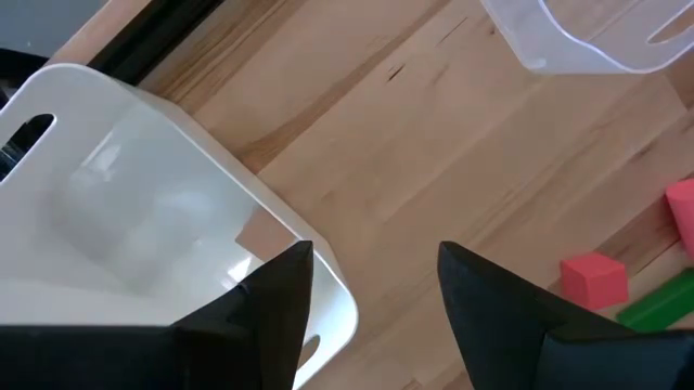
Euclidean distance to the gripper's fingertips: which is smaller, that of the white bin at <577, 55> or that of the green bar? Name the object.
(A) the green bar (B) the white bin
B
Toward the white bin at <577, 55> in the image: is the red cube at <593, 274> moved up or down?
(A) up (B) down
A
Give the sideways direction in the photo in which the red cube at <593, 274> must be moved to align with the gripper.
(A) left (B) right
A
